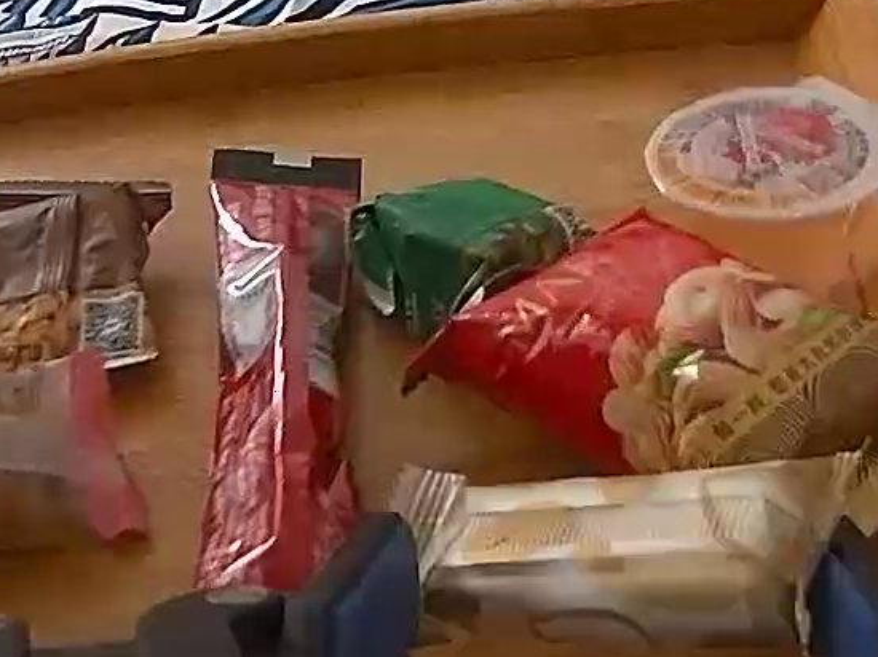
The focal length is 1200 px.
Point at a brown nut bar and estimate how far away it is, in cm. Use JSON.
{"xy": [51, 259], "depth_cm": 25.4}
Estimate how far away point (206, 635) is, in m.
0.086
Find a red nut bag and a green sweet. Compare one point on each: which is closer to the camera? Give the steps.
Red nut bag: at (658, 354), depth ≈ 18.3 cm
Green sweet: at (466, 243), depth ≈ 23.0 cm
Comparison: 18.3 < 23.0
Closer: red nut bag
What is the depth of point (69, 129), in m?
0.343
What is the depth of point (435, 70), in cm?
34.6
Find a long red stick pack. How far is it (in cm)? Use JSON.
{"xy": [275, 354], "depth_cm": 22.1}
